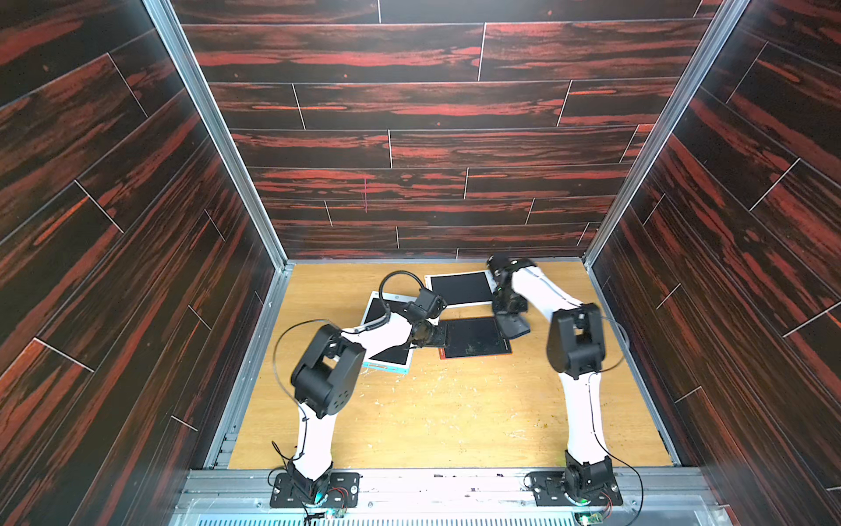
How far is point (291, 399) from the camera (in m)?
0.545
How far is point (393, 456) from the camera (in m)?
0.810
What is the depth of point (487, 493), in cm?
75.6
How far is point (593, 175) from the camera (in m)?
0.982
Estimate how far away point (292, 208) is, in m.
1.060
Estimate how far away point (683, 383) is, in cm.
81.7
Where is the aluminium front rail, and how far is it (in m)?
(395, 498), 0.743 m
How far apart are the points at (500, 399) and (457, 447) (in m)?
0.180
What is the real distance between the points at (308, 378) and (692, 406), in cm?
90.4
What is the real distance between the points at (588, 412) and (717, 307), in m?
0.399
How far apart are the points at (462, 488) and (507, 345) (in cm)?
41.5
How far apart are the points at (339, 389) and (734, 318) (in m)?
0.814
